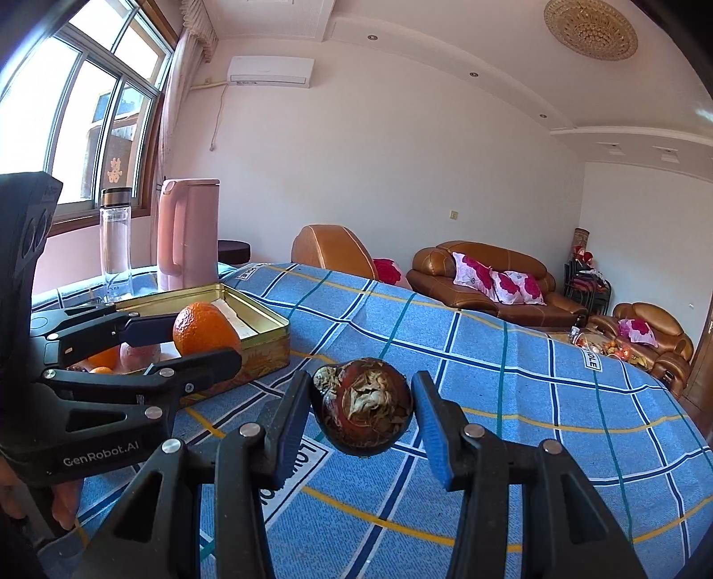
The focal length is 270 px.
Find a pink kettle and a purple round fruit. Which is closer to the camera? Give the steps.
Pink kettle: at (186, 248), depth: about 41.6 cm
Purple round fruit: at (362, 403), depth: about 9.9 cm
Comparison: 9.9 < 41.6
Closer to the camera: purple round fruit
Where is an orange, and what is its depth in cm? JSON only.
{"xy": [201, 328], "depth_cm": 13.2}
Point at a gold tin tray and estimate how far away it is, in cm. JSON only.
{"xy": [266, 350], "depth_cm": 27.9}
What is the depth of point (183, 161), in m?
1.91
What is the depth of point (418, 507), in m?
0.15
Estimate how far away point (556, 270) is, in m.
3.34
